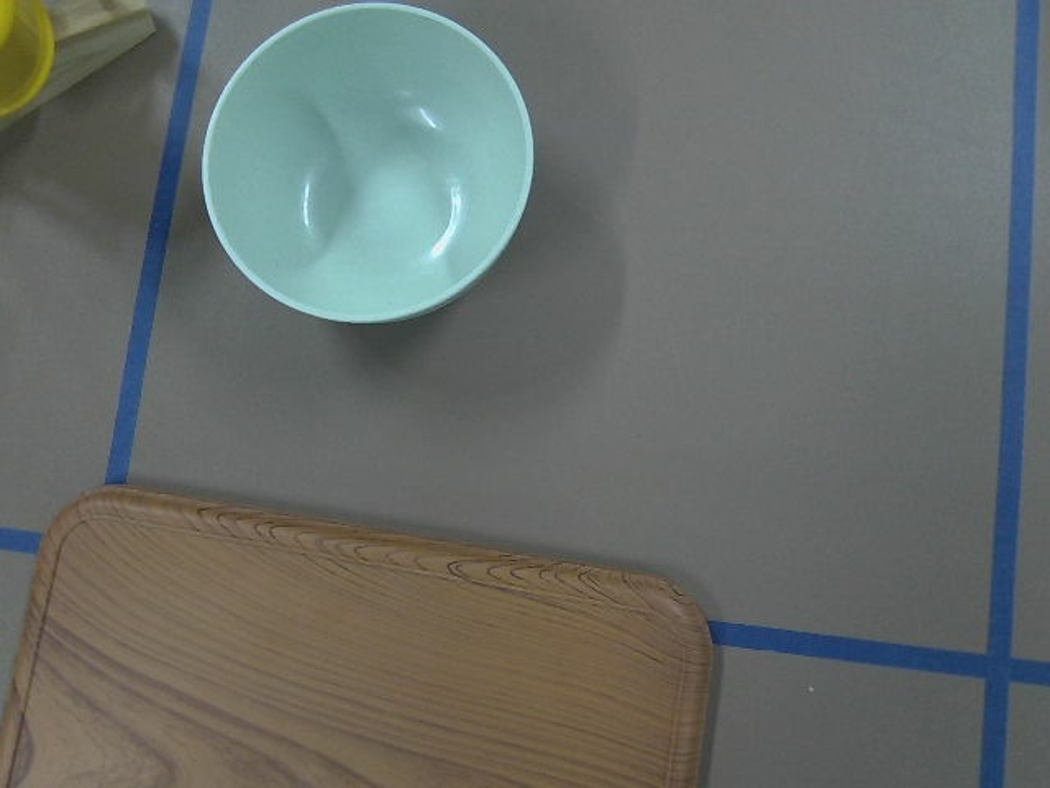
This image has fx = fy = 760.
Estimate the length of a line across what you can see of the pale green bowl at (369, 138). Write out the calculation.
True size ≈ 13.4 cm
Edge pixels: (204, 162), (532, 162)
Apparent size = 532 − 204 = 328 px
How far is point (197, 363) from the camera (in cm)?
36.0
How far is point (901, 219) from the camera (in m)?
0.351
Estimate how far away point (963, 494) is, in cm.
33.3
